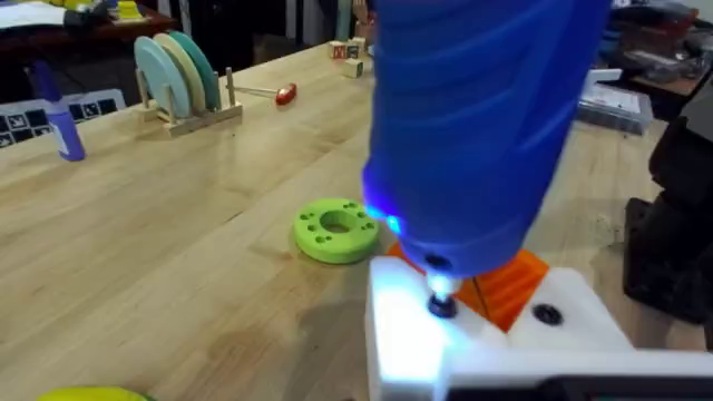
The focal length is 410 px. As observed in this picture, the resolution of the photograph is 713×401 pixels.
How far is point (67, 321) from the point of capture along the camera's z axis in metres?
0.320

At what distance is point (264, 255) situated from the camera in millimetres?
399

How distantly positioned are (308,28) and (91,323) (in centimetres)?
309.4

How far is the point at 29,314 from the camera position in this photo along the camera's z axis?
0.322m

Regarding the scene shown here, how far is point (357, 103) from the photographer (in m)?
0.736

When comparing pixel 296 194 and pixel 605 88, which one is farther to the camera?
pixel 605 88

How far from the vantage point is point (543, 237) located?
1.533 feet

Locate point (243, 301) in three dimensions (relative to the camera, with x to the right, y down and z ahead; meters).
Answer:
(-0.095, 0.084, 0.351)

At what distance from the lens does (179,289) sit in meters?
0.356

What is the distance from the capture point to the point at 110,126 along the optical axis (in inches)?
22.84

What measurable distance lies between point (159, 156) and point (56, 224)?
153 mm

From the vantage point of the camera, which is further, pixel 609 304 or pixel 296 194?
pixel 296 194

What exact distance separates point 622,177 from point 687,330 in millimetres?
292

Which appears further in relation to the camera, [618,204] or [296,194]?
[618,204]

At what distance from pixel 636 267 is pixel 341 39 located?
81.5 centimetres

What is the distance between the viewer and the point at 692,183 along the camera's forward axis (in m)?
0.357

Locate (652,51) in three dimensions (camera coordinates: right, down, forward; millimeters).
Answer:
(933, -477, 1266)
